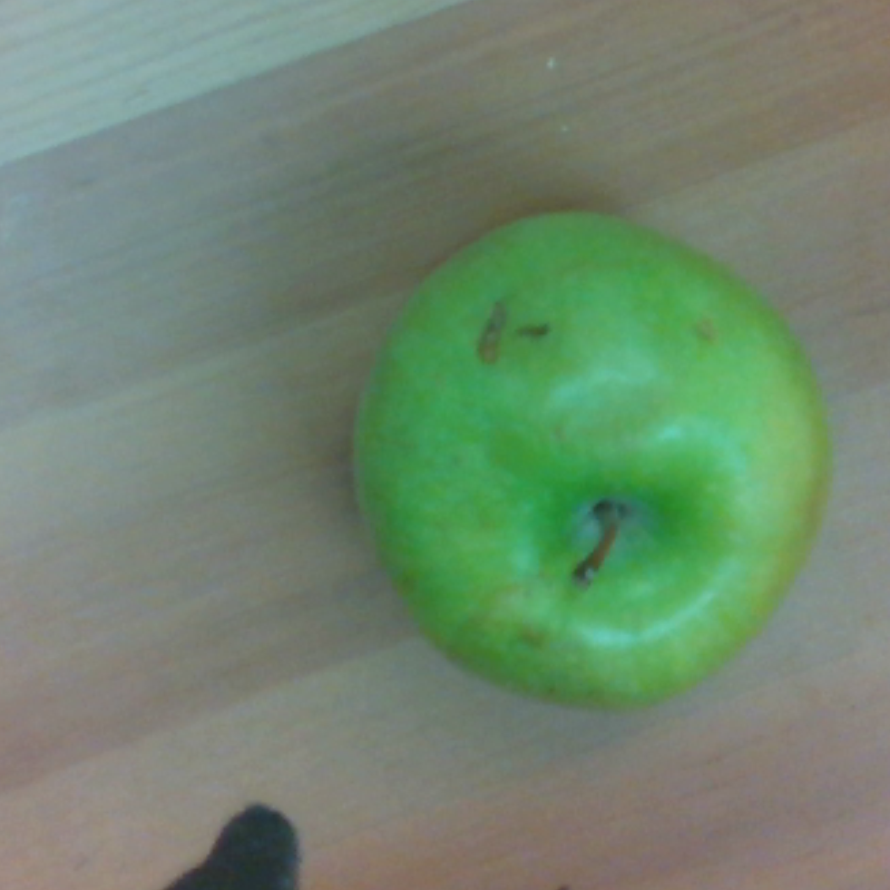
**Question:** Determine whether the apple is narrower than 0.041 metres.
**Answer:** No

